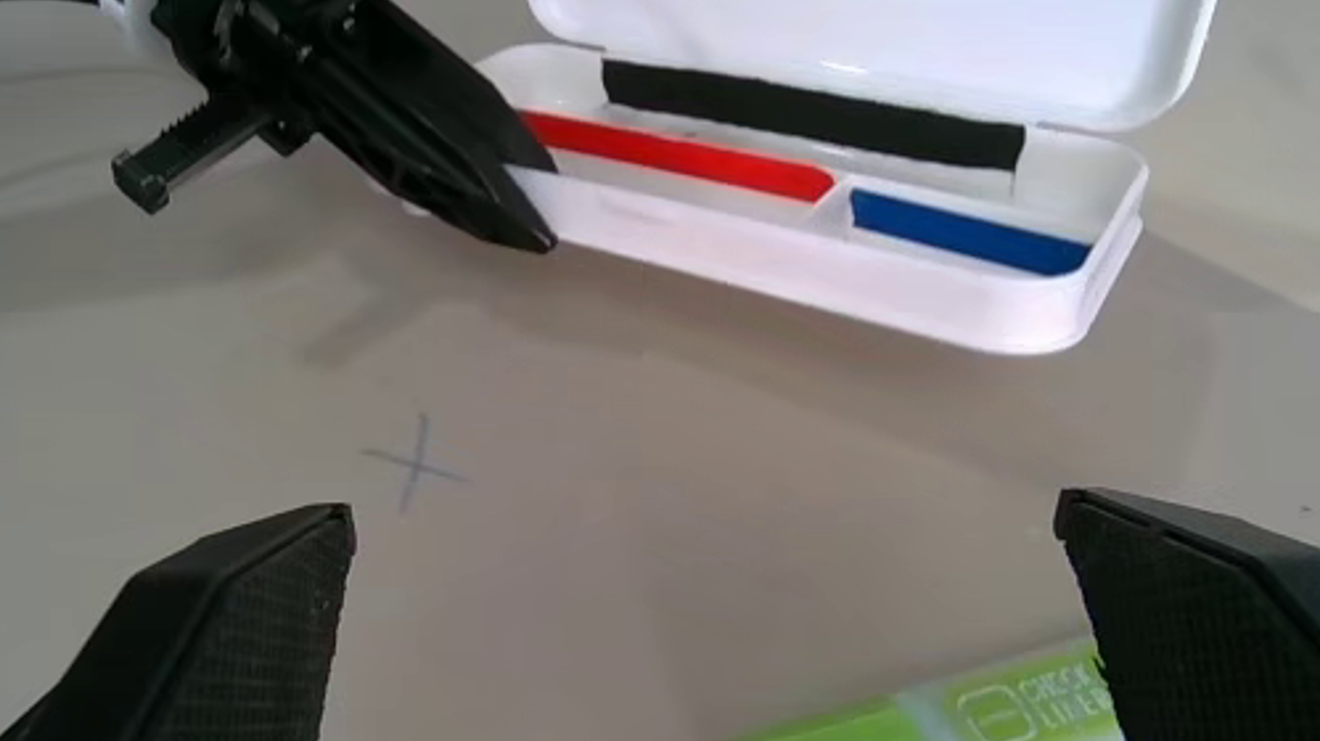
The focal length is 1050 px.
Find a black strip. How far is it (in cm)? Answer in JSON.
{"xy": [739, 101], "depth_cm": 34.4}
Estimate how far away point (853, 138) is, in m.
0.332
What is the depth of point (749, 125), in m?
0.346
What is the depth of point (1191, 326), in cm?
28.6
